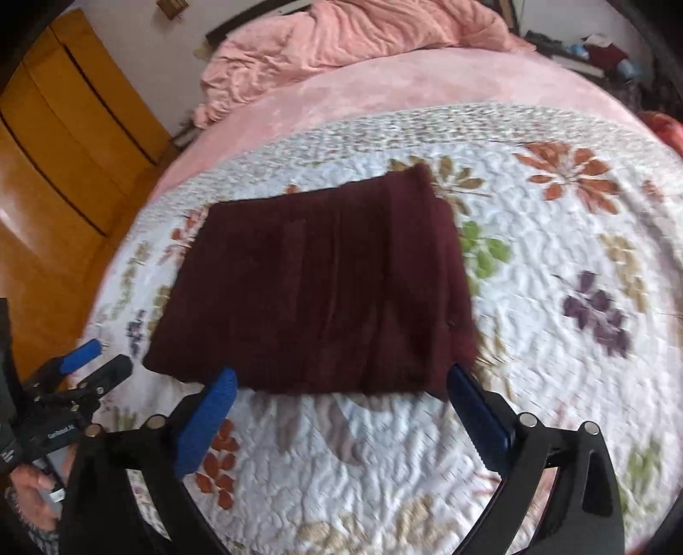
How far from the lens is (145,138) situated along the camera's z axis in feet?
4.653

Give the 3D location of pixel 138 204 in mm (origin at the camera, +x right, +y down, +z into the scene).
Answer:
(-1532, -660, 1460)

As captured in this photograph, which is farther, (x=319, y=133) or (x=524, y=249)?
(x=319, y=133)

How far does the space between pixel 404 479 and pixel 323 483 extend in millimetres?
65

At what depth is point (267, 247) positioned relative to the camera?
0.237 metres

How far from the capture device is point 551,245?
0.634ft

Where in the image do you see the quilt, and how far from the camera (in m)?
(555, 341), 0.158 m

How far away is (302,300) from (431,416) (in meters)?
0.130

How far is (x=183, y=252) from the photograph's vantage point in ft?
1.293

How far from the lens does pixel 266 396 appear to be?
0.738 ft

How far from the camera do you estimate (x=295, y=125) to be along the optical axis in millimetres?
519

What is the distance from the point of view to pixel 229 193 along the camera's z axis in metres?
0.435

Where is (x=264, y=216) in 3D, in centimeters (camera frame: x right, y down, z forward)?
(-8.3, -8.1, 26.5)

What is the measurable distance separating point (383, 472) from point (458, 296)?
0.459 feet

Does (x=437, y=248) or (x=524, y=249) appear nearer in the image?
(x=437, y=248)

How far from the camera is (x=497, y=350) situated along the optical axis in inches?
6.85

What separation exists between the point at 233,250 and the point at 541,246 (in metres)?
0.308

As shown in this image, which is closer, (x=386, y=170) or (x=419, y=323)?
(x=419, y=323)
